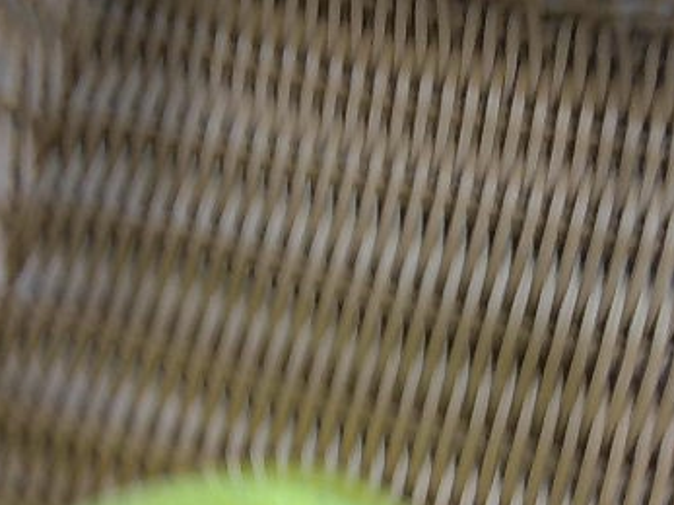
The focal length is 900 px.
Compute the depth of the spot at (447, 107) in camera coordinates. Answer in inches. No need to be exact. approx. 9 inches
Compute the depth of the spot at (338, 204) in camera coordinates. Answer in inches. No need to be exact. approx. 9 inches
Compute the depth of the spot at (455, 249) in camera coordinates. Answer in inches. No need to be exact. approx. 9 inches
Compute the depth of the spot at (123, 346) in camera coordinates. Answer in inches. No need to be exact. approx. 9 inches
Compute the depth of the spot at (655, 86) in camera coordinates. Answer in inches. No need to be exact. approx. 8 inches
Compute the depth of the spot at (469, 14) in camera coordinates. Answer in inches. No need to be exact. approx. 9 inches
